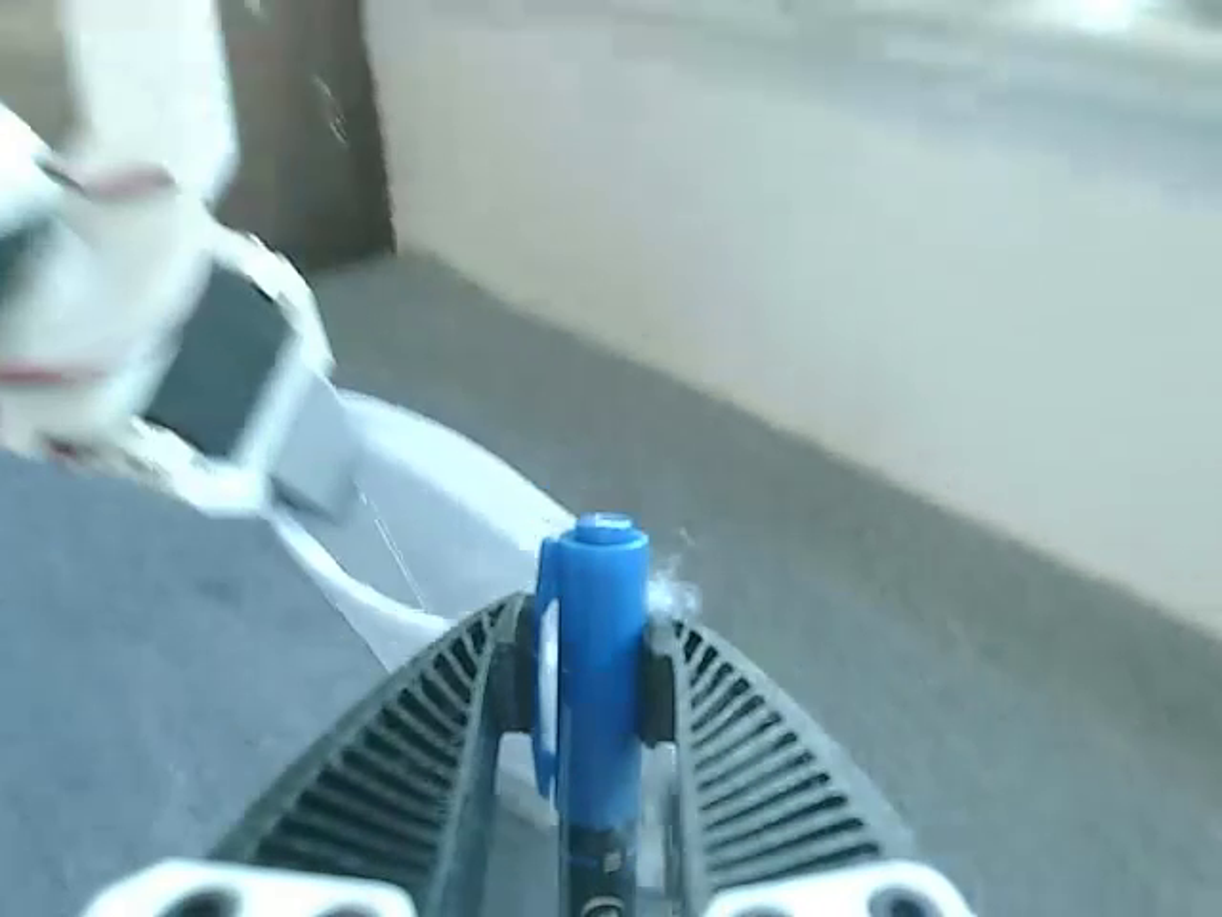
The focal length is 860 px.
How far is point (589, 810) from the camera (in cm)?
13.0
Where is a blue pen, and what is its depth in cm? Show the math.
Position in the image: (592, 568)
Endpoints: (536, 713), (636, 717)
Span in pixels = sqrt((636 - 536)**2 + (717 - 713)**2) = 100 px
Actual span ~ 1.5 cm
Depth = focal length * actual span / span in pixels = 860 * 1.5 / 100 = 12.9 cm
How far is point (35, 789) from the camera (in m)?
0.359
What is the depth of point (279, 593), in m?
0.460
